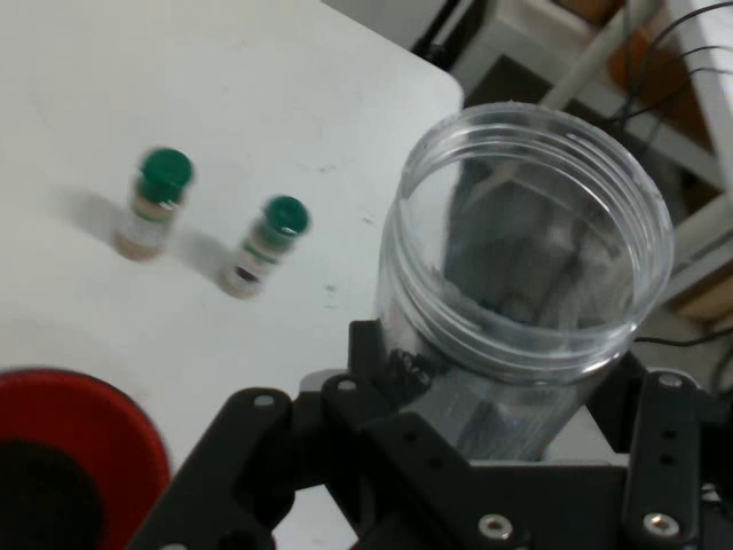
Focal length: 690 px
For a two-finger grasp, how wide is the jar at (166, 171)? Answer in cm. Digits only.
Answer: 3.2
How far does the camera sit from the jar at (166, 171)? Answer in cm. Digits only.
Answer: 48.3
